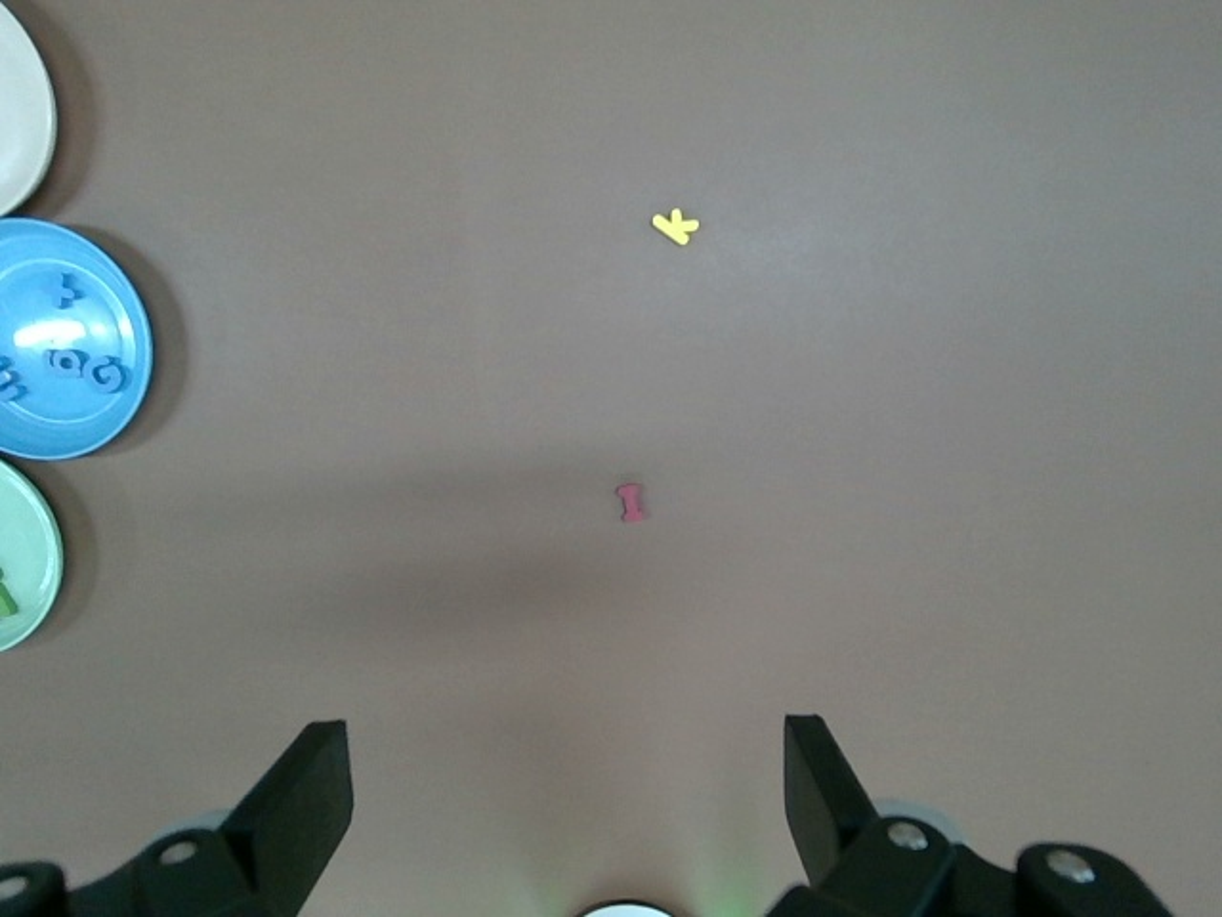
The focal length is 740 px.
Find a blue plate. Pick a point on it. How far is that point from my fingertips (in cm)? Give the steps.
Where the fingertips would meet: pixel (566, 730), depth ~ 16.4 cm
Blue plate: pixel (73, 323), depth ~ 62.6 cm
Forward = object depth - fingertip depth = 62.6 - 16.4 = 46.2 cm
Right of the fingertips ~ -45.3 cm
Down from the fingertips ~ -17.8 cm
Total distance = sqrt(forward**2 + right**2 + down**2) = sqrt(46.2**2 + (-45.3)**2 + (-17.8)**2) = 67.1 cm
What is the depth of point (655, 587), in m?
0.650
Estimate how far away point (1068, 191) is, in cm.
58.4
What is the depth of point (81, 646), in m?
0.680
